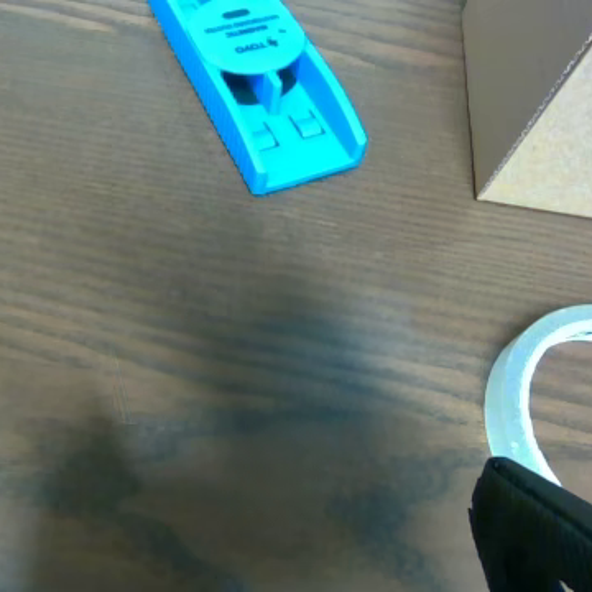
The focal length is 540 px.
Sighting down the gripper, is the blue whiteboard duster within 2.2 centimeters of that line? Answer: no
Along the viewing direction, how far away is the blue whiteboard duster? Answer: 23.5 centimeters
